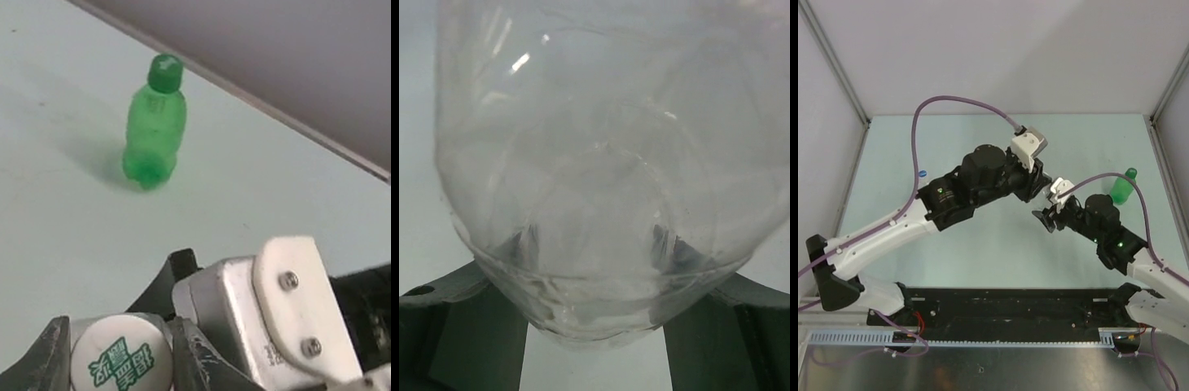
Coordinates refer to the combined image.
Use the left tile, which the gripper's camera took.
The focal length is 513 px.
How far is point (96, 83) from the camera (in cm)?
65.5
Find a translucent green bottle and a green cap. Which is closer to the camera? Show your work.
Translucent green bottle: at (156, 126), depth ≈ 50.8 cm
Green cap: at (162, 72), depth ≈ 45.3 cm
Comparison: 45.3 < 50.8
Answer: green cap
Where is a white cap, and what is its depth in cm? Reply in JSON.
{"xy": [118, 372], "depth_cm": 14.0}
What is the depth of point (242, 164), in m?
0.617
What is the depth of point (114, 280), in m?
0.534
